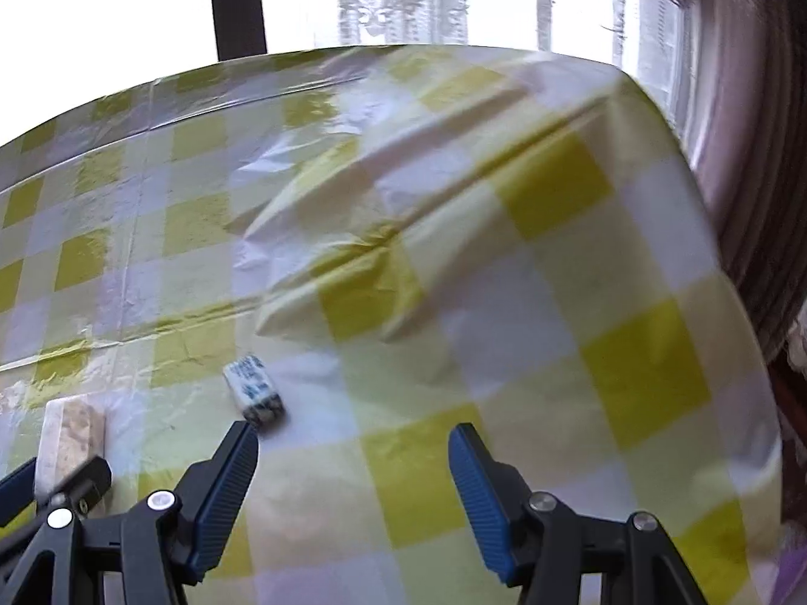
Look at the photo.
The direct distance between the small white packet at (255, 392) and the checked cloth at (531, 295) works out to 5.5 inches.
The width across the small white packet at (255, 392) works out to 0.8 inches.
From the viewpoint of this photo, the checked cloth at (531, 295) is 6.4 inches away.
